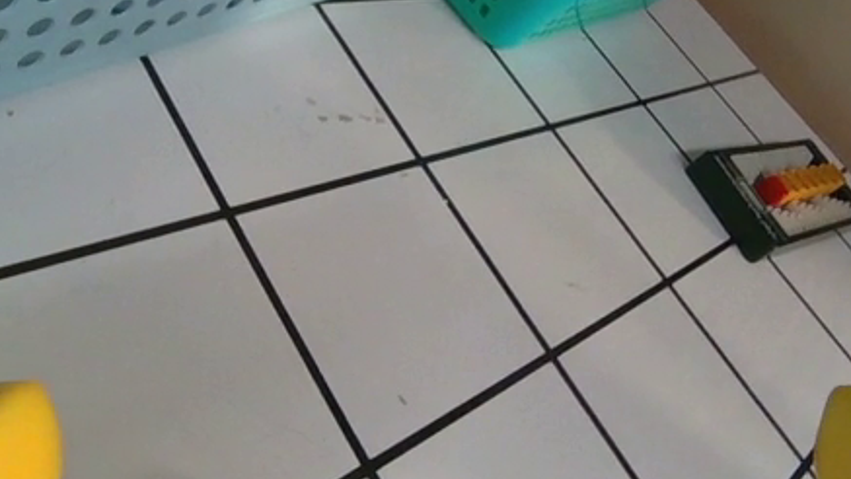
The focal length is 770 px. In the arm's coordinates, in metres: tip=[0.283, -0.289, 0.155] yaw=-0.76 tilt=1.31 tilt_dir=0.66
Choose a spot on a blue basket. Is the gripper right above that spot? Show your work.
Blue basket: at (98, 2)
Going straight down, the gripper lands: below the image
Error right in the image ≈ -0.069 m
Error up in the image ≈ 0.163 m
Image right, in the arm's axes = (cos(yaw), sin(yaw)) = (cos(-0.76), sin(-0.76)) = (0.725, -0.689)
Image up, in the arm's axes = (-sin(yaw), cos(yaw)) = (0.689, 0.725)
Move = error right * image right + error up * image up = -0.069 * (0.725, -0.689) + 0.163 * (0.689, 0.725) = (0.062, 0.166) m
Goal = tip + move = (0.283, -0.289) + (0.062, 0.166) = (0.345, -0.123) m
Distance to move = sqrt(0.062^2 + 0.166^2) = 0.177 m
Lined up (within 0.02 m)? 0.177 >= 0.02, so no
